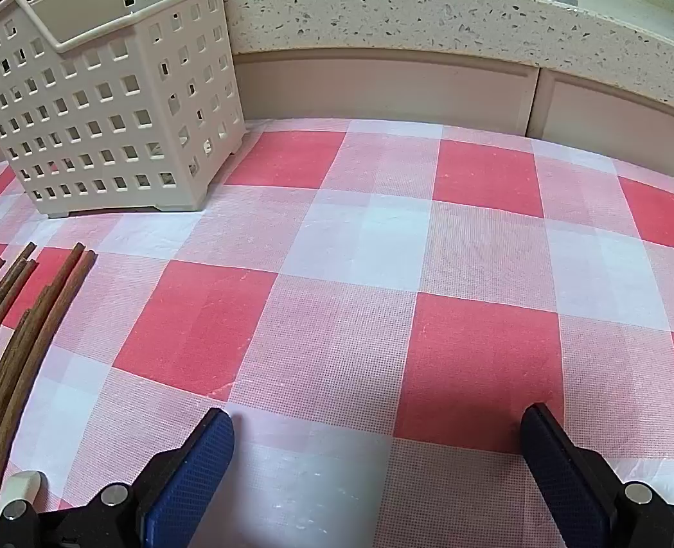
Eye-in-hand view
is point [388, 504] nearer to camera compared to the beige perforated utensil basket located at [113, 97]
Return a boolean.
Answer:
true
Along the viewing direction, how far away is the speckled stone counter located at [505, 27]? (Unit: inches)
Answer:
Somewhere near 6.1 in.
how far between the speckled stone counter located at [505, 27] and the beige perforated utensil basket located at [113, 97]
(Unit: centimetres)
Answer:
They're about 18.6 cm apart.
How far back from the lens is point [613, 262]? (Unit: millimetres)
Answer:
The depth is 150 mm.
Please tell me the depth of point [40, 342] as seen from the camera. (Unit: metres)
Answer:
Estimated at 0.149 m.
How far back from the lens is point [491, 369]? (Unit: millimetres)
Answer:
Roughly 124 mm.
